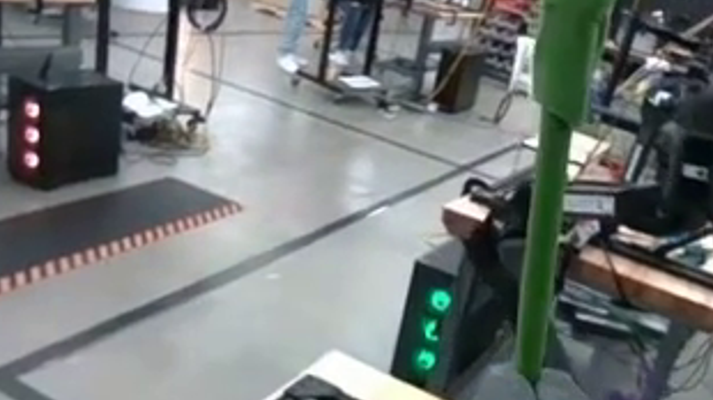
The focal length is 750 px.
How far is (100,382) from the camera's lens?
8.110 ft

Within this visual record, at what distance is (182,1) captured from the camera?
491.7 cm

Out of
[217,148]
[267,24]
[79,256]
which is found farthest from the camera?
[267,24]

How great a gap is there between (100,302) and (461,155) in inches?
132.39

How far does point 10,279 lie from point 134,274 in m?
0.44

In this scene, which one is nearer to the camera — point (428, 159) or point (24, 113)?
point (24, 113)

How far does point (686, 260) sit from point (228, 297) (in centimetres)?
188.0

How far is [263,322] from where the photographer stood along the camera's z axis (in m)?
2.98

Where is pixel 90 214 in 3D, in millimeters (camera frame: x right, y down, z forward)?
(-1195, 81, 3626)

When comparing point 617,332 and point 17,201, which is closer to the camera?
point 617,332

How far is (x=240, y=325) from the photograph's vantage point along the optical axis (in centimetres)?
295.0

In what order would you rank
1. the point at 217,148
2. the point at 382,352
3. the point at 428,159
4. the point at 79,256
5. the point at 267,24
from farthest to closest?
the point at 267,24, the point at 428,159, the point at 217,148, the point at 79,256, the point at 382,352

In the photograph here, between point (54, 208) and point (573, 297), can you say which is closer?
point (573, 297)

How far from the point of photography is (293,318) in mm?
3055

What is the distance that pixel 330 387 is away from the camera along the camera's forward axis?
1073mm

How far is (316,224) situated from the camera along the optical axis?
13.086 ft

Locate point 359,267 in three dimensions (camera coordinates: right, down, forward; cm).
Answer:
(2.6, 32.9, 360.4)

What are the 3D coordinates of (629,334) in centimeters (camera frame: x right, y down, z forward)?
(112.6, 55.2, 292.6)

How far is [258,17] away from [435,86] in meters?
1.64

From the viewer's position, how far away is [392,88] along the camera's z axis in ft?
21.47

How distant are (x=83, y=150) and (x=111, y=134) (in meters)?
0.16

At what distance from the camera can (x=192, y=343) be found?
2.78 m

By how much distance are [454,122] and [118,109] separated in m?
3.25
